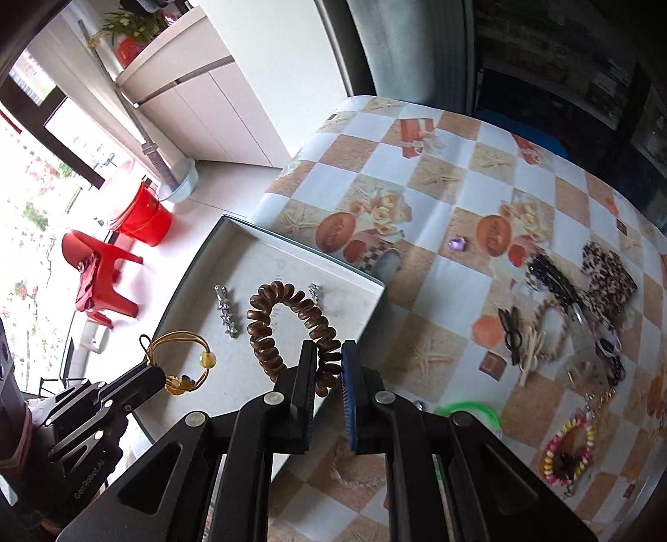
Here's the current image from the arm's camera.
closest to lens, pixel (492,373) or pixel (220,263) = Pixel (492,373)
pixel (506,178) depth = 244 millimetres
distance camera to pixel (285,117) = 537 millimetres
